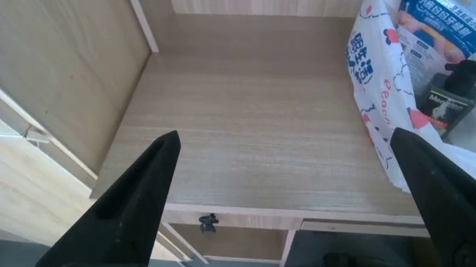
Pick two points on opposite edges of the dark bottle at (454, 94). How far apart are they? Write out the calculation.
Actual size ≈ 6.2 cm
Opposite edges: (434, 75), (470, 109)
Apparent size = √((470 - 434)² + (109 - 75)²) = 50 px
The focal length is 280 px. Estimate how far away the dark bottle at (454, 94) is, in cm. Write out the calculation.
Distance = focal length × actual size / apparent size = 280 × 6.2 / 50 = 34.7 cm
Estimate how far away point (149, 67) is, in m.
0.522
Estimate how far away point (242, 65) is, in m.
0.523
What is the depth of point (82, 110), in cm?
38.4
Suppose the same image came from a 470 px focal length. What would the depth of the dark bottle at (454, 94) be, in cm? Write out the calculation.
Distance = focal length × actual size / apparent size = 470 × 6.2 / 50 = 58.3 cm
